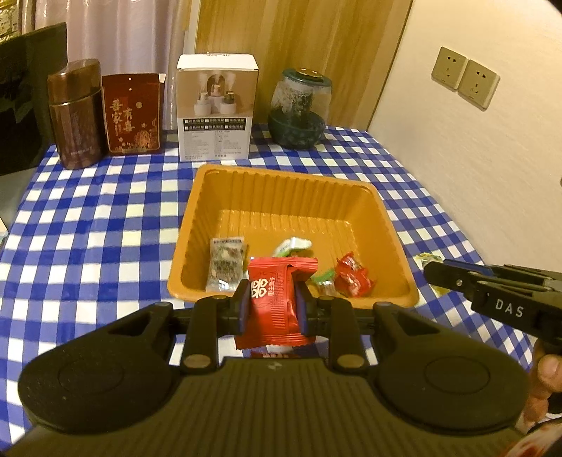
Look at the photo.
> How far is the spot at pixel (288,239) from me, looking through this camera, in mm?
Roughly 361 mm
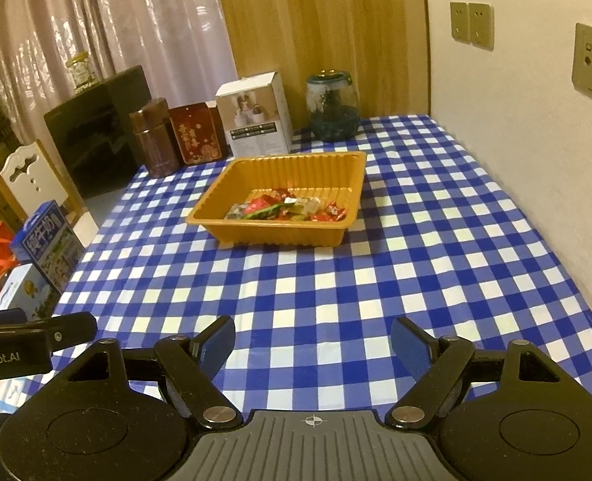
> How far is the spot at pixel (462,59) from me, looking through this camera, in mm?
Roughly 553 mm
